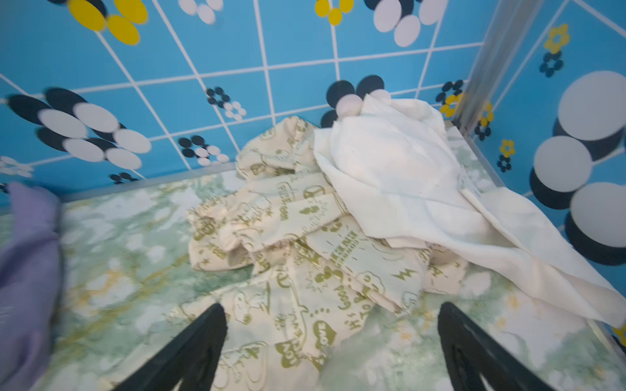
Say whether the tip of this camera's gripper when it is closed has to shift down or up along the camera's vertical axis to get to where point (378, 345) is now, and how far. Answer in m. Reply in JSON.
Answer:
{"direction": "down", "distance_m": 0.129}

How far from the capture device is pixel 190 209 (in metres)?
0.365

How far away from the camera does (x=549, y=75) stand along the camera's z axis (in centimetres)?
31.6

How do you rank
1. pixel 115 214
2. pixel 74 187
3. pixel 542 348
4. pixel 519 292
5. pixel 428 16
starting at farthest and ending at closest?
1. pixel 74 187
2. pixel 115 214
3. pixel 428 16
4. pixel 519 292
5. pixel 542 348

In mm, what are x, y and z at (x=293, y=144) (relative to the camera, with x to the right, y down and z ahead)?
(-65, -81, 417)

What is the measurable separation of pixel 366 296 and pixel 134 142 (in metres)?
0.495

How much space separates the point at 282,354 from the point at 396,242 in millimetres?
162

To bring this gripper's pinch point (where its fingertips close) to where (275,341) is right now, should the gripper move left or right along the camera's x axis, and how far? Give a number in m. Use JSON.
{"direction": "left", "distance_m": 0.054}

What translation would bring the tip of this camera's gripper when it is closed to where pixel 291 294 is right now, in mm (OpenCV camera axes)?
(-41, 62, 155)

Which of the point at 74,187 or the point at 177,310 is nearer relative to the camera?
the point at 177,310

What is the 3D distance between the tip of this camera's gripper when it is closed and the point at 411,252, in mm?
184

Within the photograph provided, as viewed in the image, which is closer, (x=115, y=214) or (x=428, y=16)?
(x=428, y=16)

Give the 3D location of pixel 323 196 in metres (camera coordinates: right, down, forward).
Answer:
(-0.006, 0.008, 0.293)

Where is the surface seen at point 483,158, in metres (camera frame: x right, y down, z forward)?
(0.322, -0.062, 0.455)

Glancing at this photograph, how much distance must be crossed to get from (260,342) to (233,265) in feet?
0.434

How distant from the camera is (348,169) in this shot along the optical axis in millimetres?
278

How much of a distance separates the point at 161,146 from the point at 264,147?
213 millimetres

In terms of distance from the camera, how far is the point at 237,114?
411 millimetres

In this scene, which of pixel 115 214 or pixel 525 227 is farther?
pixel 115 214

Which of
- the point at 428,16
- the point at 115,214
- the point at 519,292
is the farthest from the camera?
the point at 115,214

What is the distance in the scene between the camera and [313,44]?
34.2cm

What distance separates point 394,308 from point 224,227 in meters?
0.234

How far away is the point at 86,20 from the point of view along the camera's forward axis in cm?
28.0

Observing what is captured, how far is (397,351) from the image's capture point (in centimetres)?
26.5

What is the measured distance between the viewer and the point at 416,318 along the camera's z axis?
28.1 cm

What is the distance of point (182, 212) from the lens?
0.398 m

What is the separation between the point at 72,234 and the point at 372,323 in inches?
20.71
